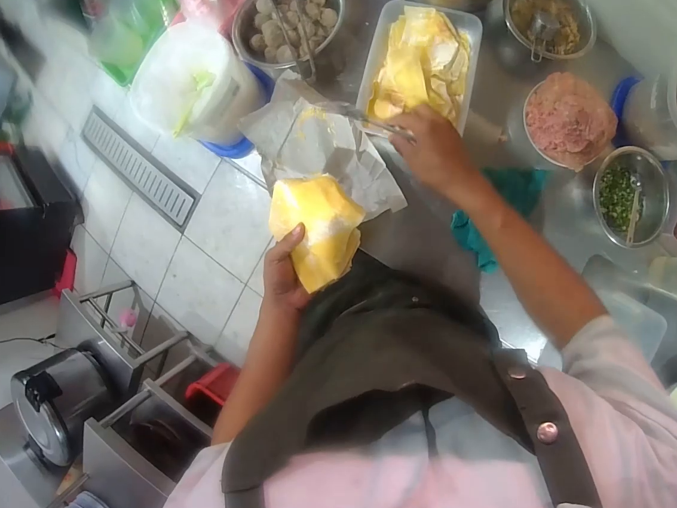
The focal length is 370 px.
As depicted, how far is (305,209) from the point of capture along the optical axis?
0.459 m

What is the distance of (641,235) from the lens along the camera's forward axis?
50.6cm

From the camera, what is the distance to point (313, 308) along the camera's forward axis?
0.603m

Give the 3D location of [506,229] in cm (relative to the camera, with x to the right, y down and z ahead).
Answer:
(19.1, -2.8, 38.7)

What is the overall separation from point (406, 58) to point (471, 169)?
0.215 metres

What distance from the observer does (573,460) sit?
0.495ft

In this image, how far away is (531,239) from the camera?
1.220 feet

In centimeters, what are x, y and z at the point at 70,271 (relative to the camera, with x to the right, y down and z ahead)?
(-177.9, 12.2, 193.1)

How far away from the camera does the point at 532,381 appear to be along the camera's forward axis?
0.709 feet

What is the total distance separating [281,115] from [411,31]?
266mm

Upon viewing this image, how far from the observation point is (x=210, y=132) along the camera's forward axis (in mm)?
516

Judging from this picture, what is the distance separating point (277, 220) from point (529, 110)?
41.0 centimetres

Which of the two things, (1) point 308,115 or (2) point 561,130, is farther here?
(1) point 308,115

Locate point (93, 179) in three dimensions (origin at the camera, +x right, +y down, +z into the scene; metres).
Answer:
(-1.528, -0.433, 1.847)

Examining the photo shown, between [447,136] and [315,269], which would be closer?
[447,136]

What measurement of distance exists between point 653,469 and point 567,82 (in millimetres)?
532

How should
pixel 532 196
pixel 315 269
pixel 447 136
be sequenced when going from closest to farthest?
pixel 447 136, pixel 315 269, pixel 532 196

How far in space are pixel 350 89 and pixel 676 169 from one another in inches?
25.64

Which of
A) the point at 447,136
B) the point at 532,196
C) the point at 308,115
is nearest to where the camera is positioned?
the point at 447,136

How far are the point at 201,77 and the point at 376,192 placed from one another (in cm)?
35.4

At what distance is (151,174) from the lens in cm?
175.5

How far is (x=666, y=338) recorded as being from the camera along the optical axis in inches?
20.32
